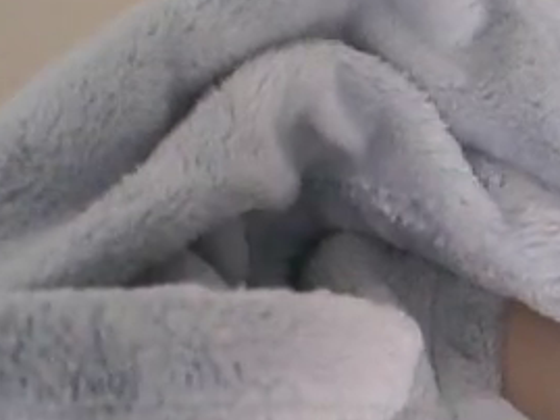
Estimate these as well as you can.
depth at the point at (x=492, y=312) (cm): 24.5
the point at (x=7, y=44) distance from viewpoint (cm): 43.9
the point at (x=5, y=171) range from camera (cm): 20.9
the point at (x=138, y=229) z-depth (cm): 20.7
